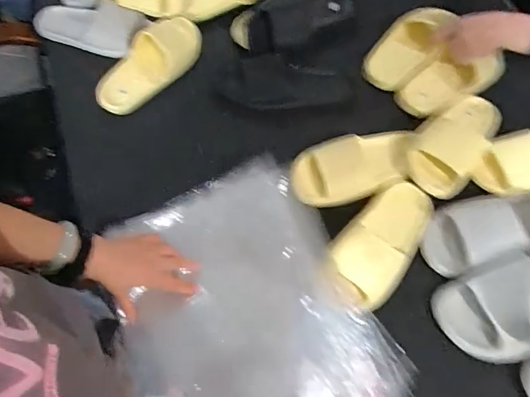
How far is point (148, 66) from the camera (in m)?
0.820
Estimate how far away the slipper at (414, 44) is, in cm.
85.8
